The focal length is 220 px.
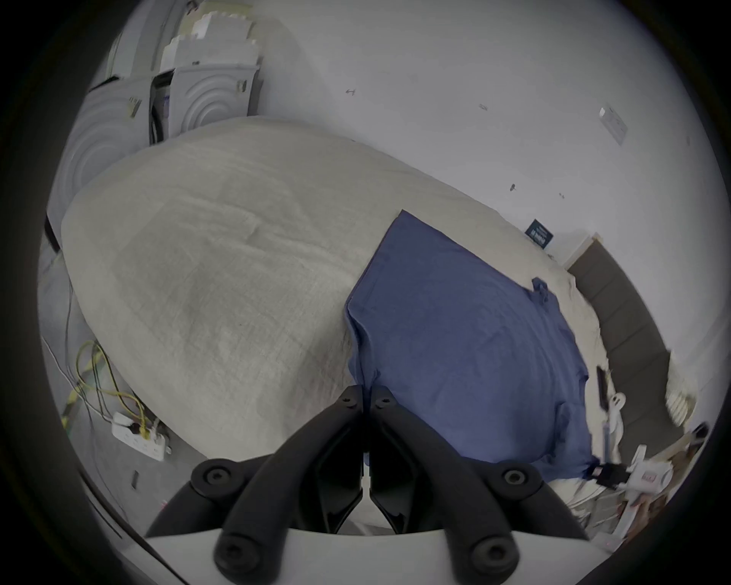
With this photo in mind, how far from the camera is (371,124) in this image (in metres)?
0.909

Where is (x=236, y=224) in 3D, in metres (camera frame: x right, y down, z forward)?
(-0.208, -0.111, 0.297)

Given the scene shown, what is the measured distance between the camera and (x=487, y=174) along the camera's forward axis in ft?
2.930

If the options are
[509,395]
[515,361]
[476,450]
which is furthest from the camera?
[515,361]

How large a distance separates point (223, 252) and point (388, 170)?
0.658 m

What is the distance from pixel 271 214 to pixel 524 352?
54.7 cm

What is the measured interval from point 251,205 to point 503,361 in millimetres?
524

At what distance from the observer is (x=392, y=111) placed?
0.833 meters

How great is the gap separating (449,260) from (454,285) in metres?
0.073

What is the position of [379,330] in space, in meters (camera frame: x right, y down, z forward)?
(0.016, 0.047, 0.271)

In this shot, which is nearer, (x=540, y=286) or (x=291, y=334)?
(x=291, y=334)

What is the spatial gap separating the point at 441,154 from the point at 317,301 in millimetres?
1065

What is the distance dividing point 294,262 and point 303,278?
0.104ft

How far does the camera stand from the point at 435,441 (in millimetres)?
61

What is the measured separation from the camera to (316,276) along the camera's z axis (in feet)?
0.946

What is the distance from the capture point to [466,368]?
0.926 feet

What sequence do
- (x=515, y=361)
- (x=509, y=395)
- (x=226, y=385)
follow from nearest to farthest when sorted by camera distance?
1. (x=226, y=385)
2. (x=509, y=395)
3. (x=515, y=361)

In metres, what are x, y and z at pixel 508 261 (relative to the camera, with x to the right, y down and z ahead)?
(0.441, -0.099, 0.572)

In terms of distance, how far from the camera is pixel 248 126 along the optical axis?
658 mm

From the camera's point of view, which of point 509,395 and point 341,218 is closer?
point 509,395

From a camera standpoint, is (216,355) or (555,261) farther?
(555,261)

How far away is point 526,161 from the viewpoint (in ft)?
2.493

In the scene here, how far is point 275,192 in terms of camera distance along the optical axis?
0.381 meters
